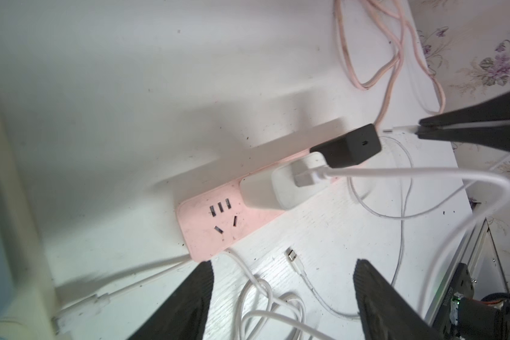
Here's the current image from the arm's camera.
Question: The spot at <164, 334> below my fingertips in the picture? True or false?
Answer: True.

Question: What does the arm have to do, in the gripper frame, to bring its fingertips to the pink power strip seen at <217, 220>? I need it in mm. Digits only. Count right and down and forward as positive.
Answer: (-53, 25, 57)

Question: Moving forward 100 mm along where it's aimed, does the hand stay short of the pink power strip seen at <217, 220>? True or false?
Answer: False.

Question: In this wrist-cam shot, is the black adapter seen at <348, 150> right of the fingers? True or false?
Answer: True.

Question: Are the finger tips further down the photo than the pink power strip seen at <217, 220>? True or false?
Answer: True.

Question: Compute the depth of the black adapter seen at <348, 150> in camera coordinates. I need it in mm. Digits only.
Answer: 175

